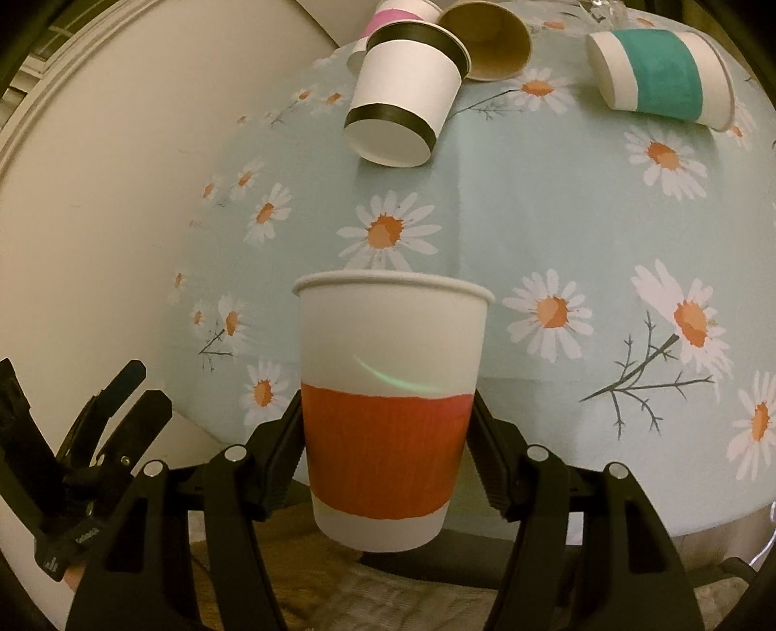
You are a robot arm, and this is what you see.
What gripper opening do I need for the red-banded white paper cup at pixel (x=389, y=344), in centimeters? 5.3 cm
How much distance separates the camera from the red-banded white paper cup at pixel (x=389, y=344), in centimeters? 7.7 cm
